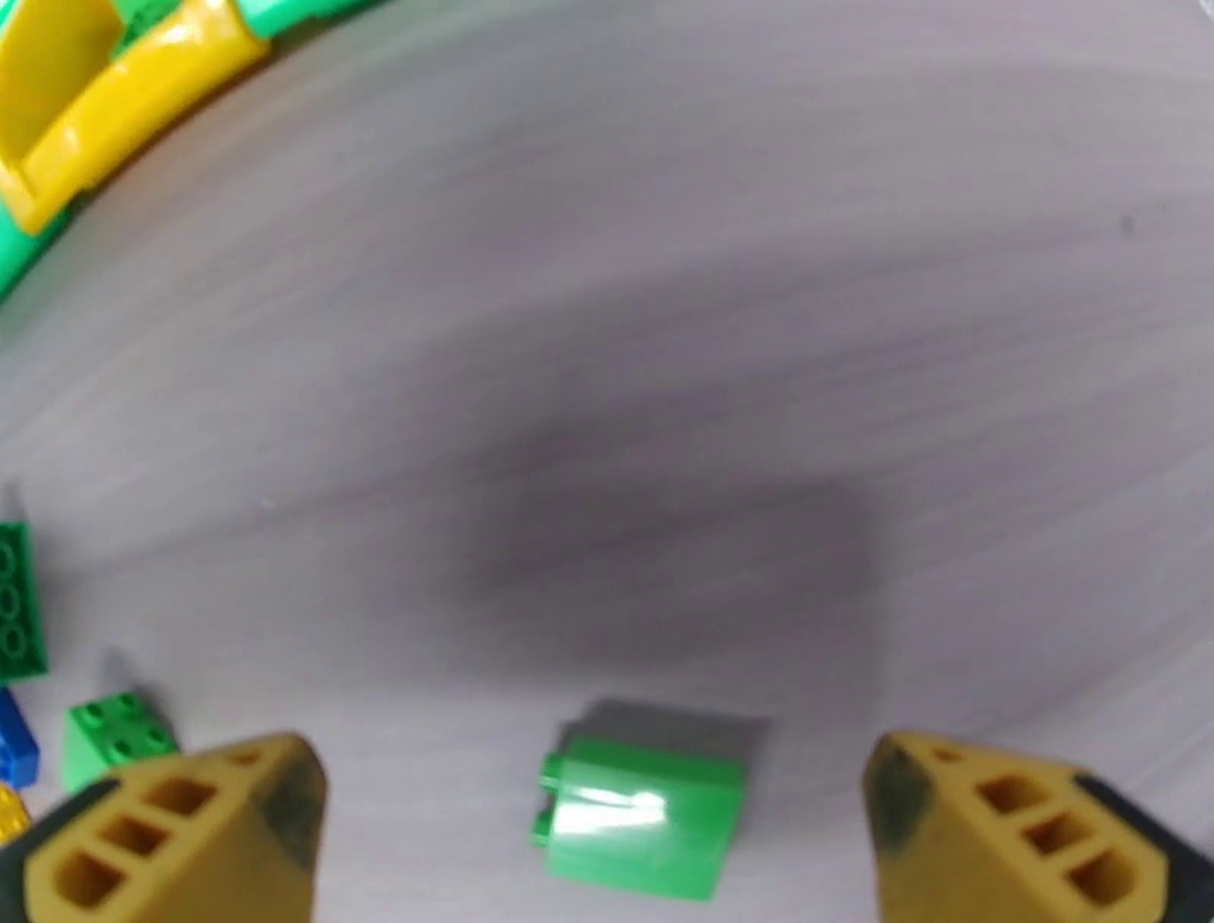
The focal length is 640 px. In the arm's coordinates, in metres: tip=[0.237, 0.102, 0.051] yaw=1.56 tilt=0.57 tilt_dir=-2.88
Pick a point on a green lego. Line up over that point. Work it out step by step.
Green lego: pixel (647, 820)
Spot straight below the gripper: (643, 707)
Offset right in the picture ≈ 0.002 m
Offset up in the picture ≈ -0.021 m
Picture right, in the arm's axes = (cos(yaw), sin(yaw)) = (cos(1.56), sin(1.56)) = (0.011, 1.000)
Picture up, in the arm's axes = (-sin(yaw), cos(yaw)) = (-1.000, 0.011)
Move = offset right * picture right + offset up * picture up = 0.002 * (0.011, 1.000) + (-0.021) * (-1.000, 0.011) = (0.021, 0.002) m
New position = tip + move = (0.237, 0.102) + (0.021, 0.002) = (0.258, 0.104) m
Length of the move = sqrt(0.021^2 + 0.002^2) = 0.021 m
Lined up before the move (within 0.02 m)? 0.021 >= 0.02, so no
